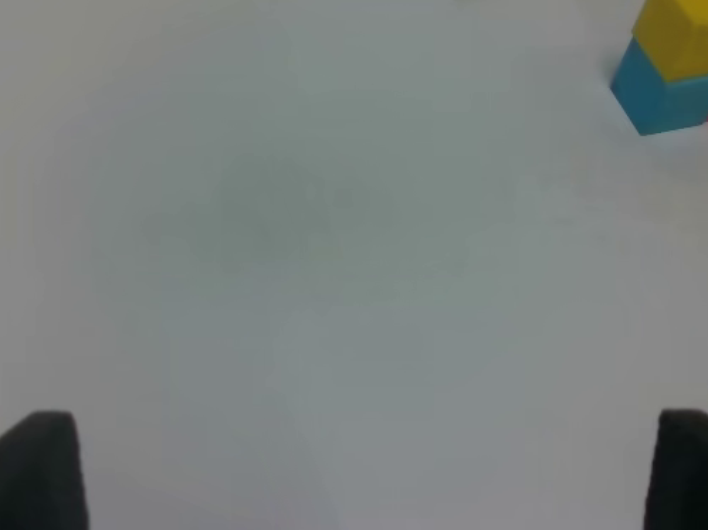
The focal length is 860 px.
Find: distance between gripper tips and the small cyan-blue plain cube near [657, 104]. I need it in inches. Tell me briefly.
About 14.8 inches from the small cyan-blue plain cube near [657, 104].

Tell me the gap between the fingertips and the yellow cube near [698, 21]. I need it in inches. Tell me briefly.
13.8 inches away.

